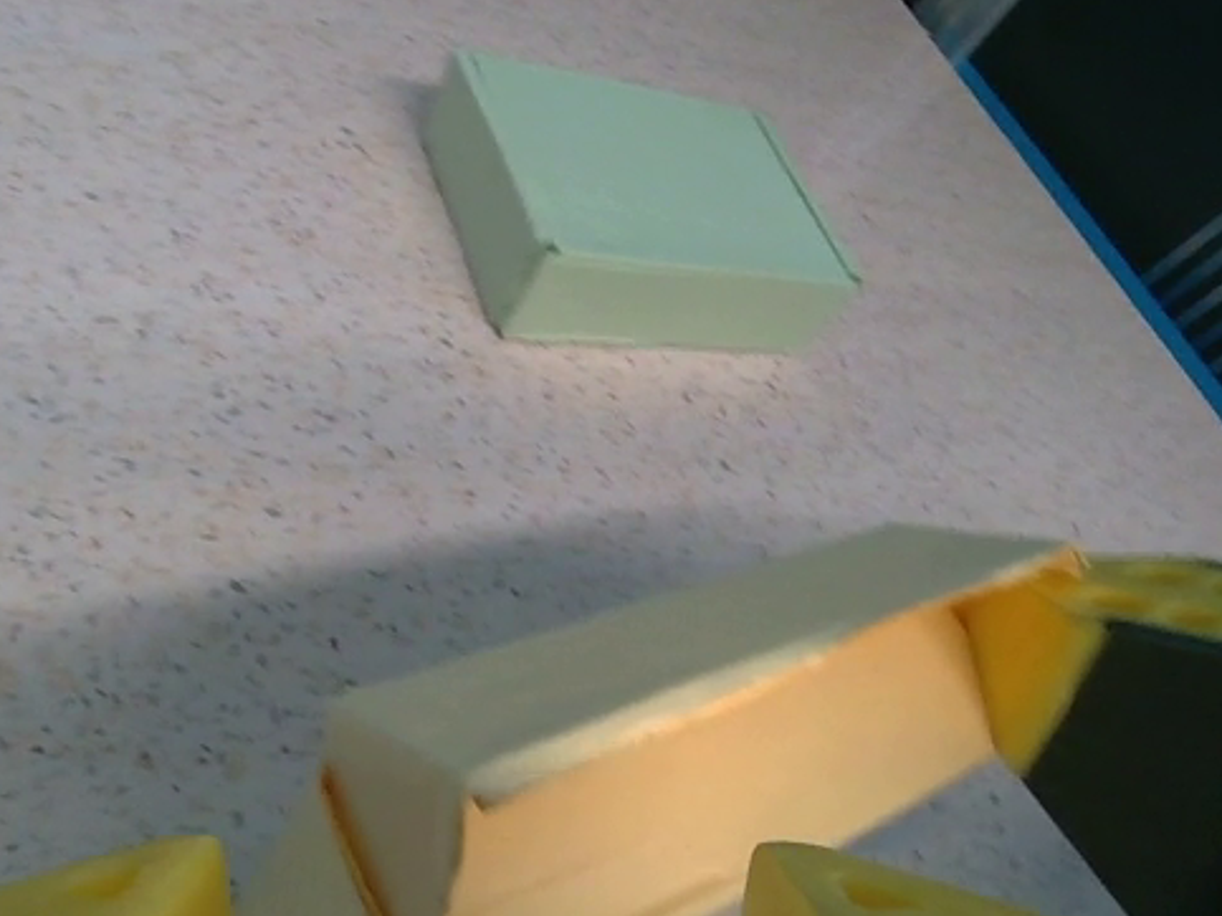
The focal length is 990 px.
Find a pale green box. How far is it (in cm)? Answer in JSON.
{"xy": [621, 213], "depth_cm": 34.8}
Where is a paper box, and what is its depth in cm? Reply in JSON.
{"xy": [605, 821], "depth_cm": 14.1}
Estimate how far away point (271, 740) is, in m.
0.24
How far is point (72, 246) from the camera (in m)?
0.30
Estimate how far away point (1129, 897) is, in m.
0.17
